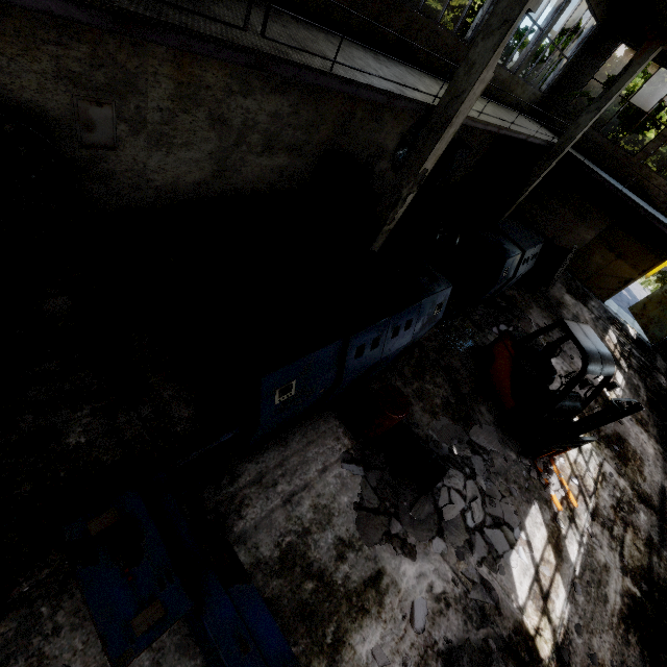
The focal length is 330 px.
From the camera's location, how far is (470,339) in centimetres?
963

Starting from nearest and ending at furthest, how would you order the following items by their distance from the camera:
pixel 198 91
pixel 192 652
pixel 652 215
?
pixel 192 652, pixel 198 91, pixel 652 215

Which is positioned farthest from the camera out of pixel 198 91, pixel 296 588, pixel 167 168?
pixel 167 168

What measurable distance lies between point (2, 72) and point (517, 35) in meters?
29.4

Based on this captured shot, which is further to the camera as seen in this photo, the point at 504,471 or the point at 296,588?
the point at 504,471

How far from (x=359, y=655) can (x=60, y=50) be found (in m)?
8.97

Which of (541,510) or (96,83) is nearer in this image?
(96,83)

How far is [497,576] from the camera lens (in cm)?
559

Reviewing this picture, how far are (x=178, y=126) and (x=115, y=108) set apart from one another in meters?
1.10

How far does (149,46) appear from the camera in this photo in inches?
204

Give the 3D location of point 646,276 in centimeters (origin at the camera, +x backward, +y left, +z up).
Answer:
(-2556, -2400, 435)

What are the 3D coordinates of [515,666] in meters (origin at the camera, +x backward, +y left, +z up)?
(-4.87, -2.65, -4.86)

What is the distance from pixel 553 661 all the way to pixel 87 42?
452 inches

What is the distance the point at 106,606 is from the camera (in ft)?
7.77

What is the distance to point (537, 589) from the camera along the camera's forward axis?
227 inches

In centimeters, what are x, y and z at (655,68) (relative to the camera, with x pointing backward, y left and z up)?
(-1862, -1796, 1481)

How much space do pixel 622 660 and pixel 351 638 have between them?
5.12 meters

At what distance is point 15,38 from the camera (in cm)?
429

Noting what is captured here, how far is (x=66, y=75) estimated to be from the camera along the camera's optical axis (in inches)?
191

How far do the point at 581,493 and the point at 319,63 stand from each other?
9.99 m

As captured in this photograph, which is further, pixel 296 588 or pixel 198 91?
pixel 198 91

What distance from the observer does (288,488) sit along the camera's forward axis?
503 centimetres

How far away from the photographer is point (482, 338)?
32.6 feet
